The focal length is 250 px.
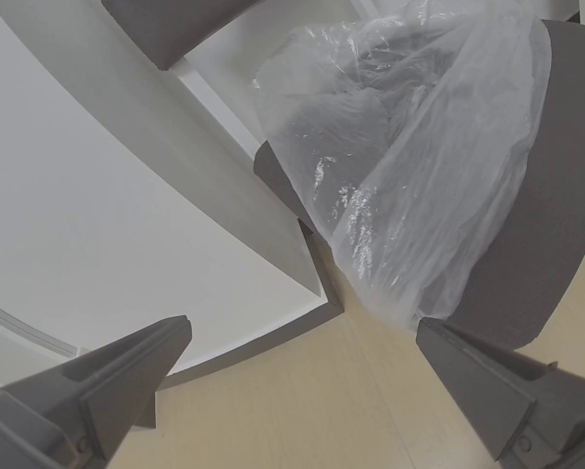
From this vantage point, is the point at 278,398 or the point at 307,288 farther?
the point at 278,398

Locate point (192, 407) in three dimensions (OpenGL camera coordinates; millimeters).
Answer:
(-317, -561, -699)

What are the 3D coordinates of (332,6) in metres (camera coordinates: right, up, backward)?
(0.081, 0.475, -0.388)

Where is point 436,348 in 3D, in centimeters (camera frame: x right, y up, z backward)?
(5.2, -4.3, -8.2)

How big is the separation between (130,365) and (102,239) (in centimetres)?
34.4

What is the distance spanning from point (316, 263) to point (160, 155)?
1.540 feet

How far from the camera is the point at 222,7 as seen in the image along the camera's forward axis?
23.9 centimetres

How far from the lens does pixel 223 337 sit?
588 millimetres

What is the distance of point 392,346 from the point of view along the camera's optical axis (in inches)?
19.94

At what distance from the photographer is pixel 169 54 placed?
0.809 feet

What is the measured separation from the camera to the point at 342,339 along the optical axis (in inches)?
22.92

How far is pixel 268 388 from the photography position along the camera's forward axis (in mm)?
617

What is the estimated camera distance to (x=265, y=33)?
0.407m

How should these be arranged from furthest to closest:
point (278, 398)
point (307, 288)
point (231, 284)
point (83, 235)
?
1. point (278, 398)
2. point (307, 288)
3. point (231, 284)
4. point (83, 235)

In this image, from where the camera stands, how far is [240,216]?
43.0 cm

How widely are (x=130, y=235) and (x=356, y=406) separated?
54.1 cm

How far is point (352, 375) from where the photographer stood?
0.524 metres

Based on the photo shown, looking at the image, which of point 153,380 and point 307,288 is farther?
point 307,288

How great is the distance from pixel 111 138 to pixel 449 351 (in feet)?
1.100

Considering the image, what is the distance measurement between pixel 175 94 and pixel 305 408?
76.0 centimetres

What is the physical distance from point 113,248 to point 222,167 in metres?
0.250

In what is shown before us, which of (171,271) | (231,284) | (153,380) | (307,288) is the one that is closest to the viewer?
(153,380)

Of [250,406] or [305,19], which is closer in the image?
[305,19]
